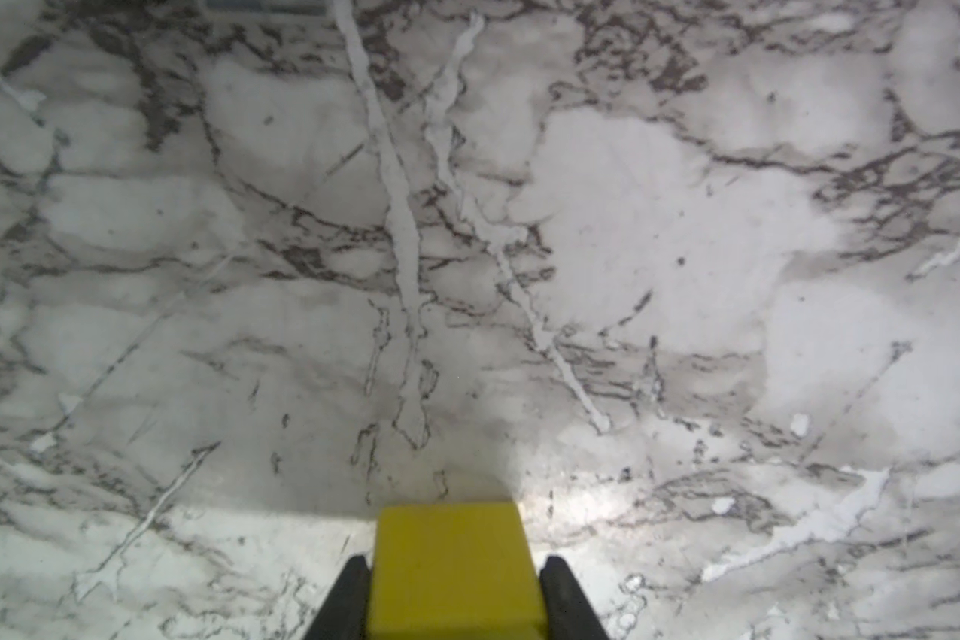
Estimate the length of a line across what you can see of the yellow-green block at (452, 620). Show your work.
True size ≈ 2.8 cm
Edges: (368, 620), (545, 620)
Size in the image = 545 − 368 = 177 px
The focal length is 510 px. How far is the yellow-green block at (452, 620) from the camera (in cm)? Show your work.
Depth = focal length × true size / size in the image = 510 × 2.8 / 177 = 8.1 cm
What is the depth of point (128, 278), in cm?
9.3
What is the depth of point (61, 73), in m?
0.084
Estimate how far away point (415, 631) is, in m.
0.077
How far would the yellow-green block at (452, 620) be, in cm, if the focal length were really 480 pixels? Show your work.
Depth = focal length × true size / size in the image = 480 × 2.8 / 177 = 7.6 cm
